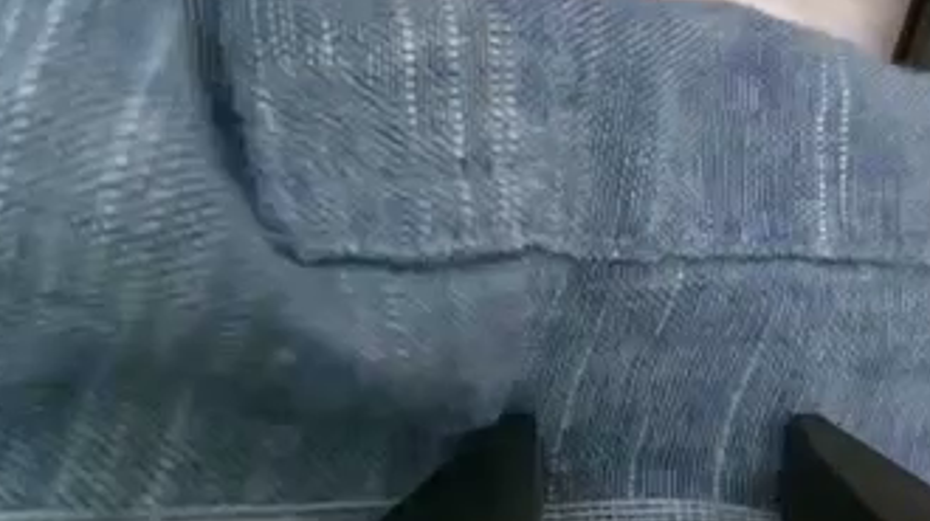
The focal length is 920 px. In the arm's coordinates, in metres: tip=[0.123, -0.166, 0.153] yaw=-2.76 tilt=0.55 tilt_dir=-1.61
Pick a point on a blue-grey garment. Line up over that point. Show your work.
Blue-grey garment: at (193, 190)
Going straight down, the gripper lands at: (657, 459)
Error right in the image ≈ -0.052 m
Error up in the image ≈ 0.027 m
Image right, in the arm's axes = (cos(yaw), sin(yaw)) = (cos(-2.76), sin(-2.76)) = (-0.928, -0.372)
Image up, in the arm's axes = (-sin(yaw), cos(yaw)) = (0.372, -0.928)
Move = error right × image right + error up × image up = -0.052 × (-0.928, -0.372) + 0.027 × (0.372, -0.928) = (0.058, -0.006) m
Goal = tip + move = (0.123, -0.166) + (0.058, -0.006) = (0.181, -0.172) m
Length of the move = √(0.058² + (-0.006)²) = 0.058 m
Lined up before moving (within 0.02 m)? 0.058 ≥ 0.02, so no
